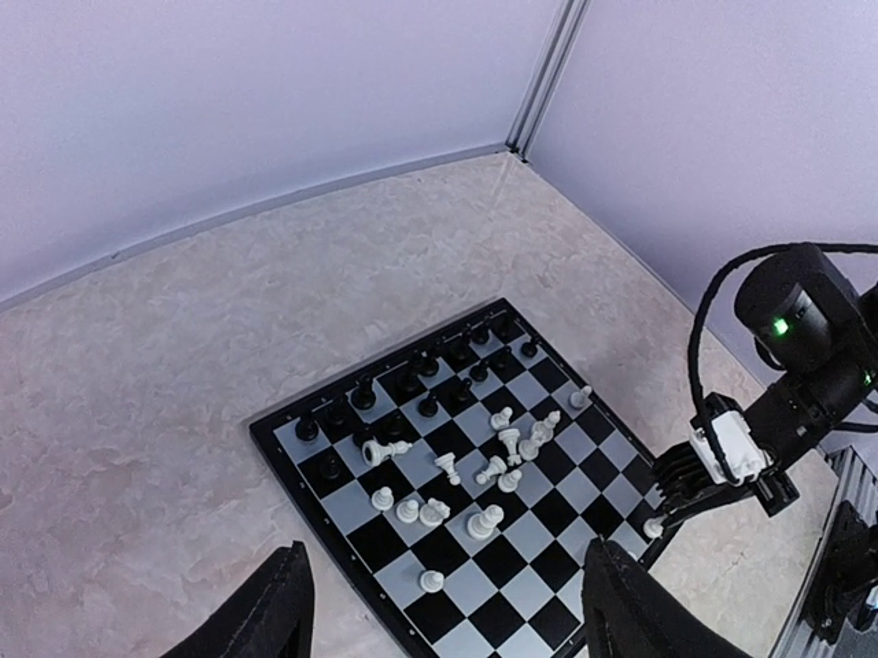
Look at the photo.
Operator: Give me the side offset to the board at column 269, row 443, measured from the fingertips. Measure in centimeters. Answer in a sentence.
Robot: It's 12.8 cm left.
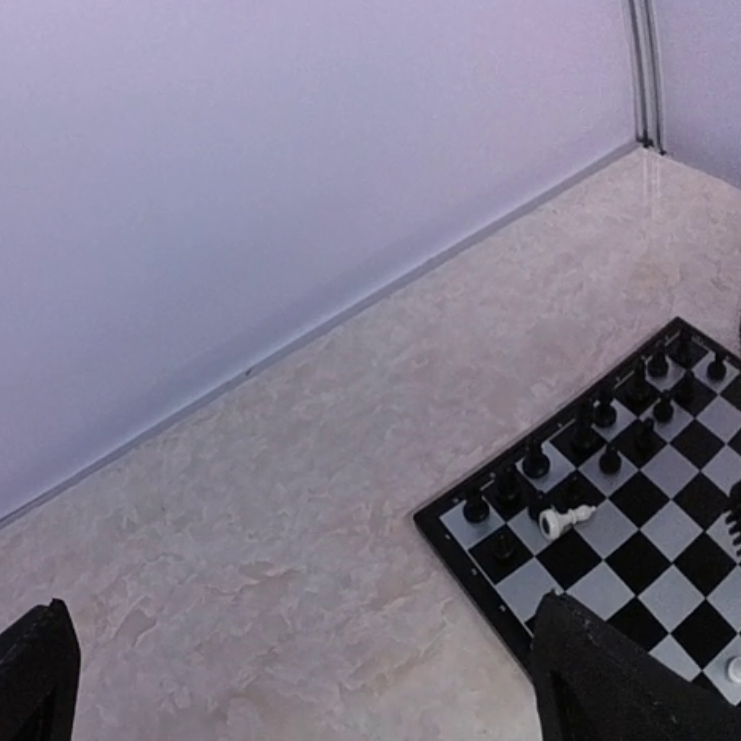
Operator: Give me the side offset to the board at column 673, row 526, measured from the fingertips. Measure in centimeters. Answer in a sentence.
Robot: It's 23.8 cm right.
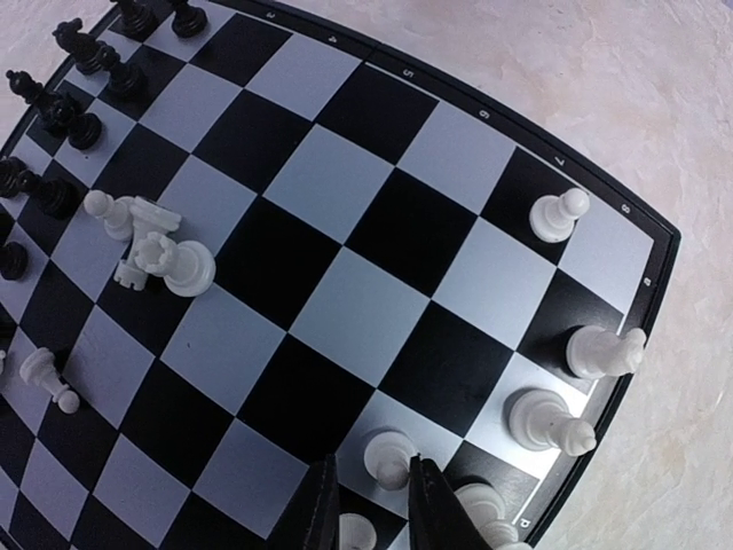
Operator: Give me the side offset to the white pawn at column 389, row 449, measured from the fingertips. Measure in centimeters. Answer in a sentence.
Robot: It's 0.5 cm right.
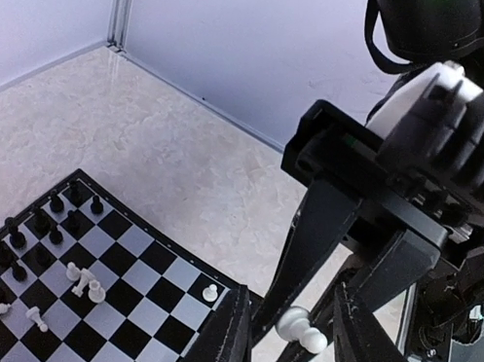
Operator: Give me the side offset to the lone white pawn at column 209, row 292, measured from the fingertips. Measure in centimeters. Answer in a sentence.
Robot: It's 8.2 cm left.
